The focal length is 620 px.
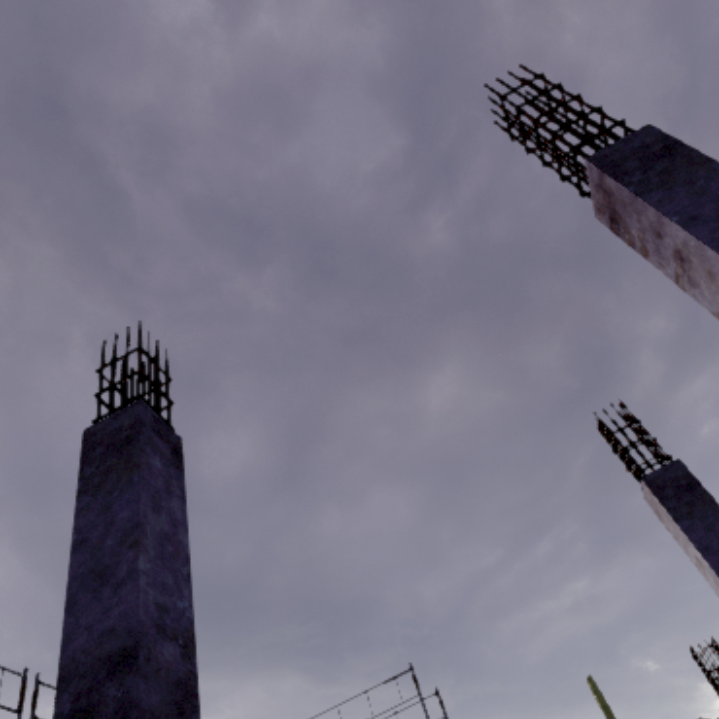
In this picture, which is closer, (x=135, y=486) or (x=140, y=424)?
(x=135, y=486)

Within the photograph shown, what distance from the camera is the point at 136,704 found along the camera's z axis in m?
3.49

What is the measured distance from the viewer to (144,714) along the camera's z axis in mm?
3483

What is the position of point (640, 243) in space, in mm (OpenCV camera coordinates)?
(2311, -923, 5069)

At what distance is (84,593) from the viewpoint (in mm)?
4304

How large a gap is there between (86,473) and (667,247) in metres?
4.97

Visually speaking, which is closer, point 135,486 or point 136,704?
point 136,704

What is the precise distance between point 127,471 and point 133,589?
118 centimetres

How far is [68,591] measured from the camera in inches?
173

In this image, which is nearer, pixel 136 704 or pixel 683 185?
pixel 136 704

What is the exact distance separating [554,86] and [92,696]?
666 centimetres

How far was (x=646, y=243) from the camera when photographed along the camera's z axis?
4964 millimetres

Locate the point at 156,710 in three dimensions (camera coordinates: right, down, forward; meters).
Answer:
(-1.20, 2.10, 3.59)

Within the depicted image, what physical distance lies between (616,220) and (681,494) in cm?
459

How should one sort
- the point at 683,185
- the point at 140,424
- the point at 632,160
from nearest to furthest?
the point at 683,185
the point at 632,160
the point at 140,424

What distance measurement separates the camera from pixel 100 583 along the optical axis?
14.1 feet

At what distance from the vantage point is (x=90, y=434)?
5.66 meters

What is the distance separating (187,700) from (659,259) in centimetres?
469

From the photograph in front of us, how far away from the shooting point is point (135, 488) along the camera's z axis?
487cm

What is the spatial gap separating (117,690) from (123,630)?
39 centimetres

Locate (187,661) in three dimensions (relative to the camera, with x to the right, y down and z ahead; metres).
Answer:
(-1.17, 2.08, 4.14)

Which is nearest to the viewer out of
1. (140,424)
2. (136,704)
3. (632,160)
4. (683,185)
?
(136,704)

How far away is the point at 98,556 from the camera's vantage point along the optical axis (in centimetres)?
451
